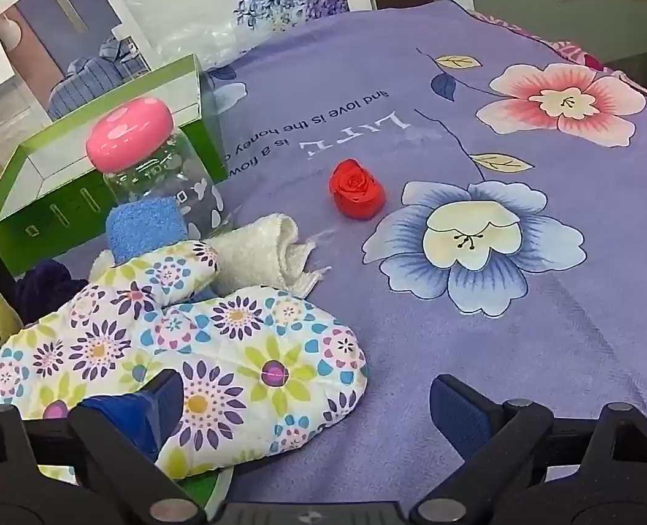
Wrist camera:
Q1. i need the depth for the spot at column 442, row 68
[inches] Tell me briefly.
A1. 18.0 in or so.

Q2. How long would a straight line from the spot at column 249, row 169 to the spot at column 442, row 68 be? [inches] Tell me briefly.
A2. About 9.4 in.

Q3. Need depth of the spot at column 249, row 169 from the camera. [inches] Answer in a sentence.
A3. That's 16.2 in.

